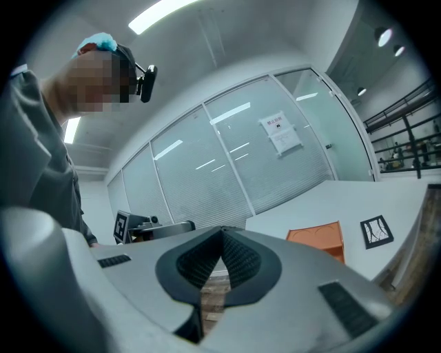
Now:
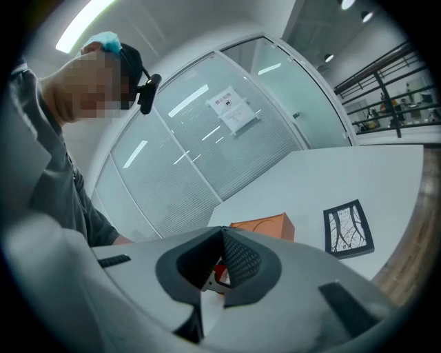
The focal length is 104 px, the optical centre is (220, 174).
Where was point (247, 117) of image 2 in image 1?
[293, 142]
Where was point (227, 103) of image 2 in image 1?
[278, 125]
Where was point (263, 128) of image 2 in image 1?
[304, 154]
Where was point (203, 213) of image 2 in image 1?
[232, 222]
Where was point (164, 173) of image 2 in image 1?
[204, 174]
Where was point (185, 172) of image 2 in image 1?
[226, 178]
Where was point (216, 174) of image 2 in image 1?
[255, 187]
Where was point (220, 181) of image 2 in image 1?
[258, 195]
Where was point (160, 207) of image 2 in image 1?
[189, 206]
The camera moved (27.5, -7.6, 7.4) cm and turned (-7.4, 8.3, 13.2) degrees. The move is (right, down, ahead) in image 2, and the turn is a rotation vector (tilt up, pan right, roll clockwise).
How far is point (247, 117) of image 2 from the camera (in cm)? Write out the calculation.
Match in image 1: (293, 142)
Lens distortion: too large to triangulate
Depth ~ 97.6 cm
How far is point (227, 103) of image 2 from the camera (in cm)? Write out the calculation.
Match in image 1: (278, 125)
Lens distortion: too large to triangulate
Depth ~ 97.0 cm
